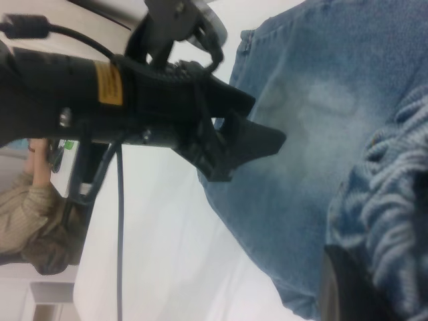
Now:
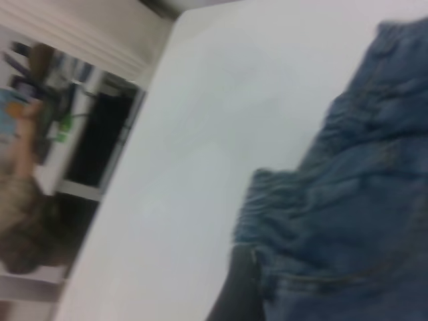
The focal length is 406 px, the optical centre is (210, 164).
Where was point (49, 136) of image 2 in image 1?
[59, 145]
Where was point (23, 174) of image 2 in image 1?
[41, 182]
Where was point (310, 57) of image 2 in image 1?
[224, 50]
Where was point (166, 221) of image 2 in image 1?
[141, 190]
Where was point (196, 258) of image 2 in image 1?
[160, 211]
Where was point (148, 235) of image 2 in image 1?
[130, 204]
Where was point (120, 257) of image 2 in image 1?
[113, 226]
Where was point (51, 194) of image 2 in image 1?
[67, 196]
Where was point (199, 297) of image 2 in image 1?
[163, 237]
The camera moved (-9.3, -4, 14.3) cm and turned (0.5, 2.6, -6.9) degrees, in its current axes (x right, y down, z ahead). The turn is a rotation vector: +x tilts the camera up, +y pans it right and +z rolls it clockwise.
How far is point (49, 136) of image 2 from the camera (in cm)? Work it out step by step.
Match in image 1: (59, 145)
Lens distortion: small
Without the rotation = (59, 145) rotated by (-0.5, -2.6, 6.9) degrees = (41, 129)
Shift in x = 41 - 49 = -8 px, too small to triangulate
Depth ≈ 172.5 cm
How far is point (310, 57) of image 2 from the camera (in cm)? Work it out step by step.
Match in image 1: (224, 50)
Lens distortion: small
Without the rotation = (224, 50) rotated by (-0.5, -2.6, 6.9) degrees = (219, 55)
Shift in x = 219 - 310 = -91 px
Pixels from centre = 219 - 210 = 9 px
Depth = (focal length * move right - pixels from centre * move ahead) / shift = (406 * (-9.3) - 9 * 14.3) / (-91) = (-3775.8 - 128.7) / (-91) = -3904.5 / (-91) = 42.9 cm
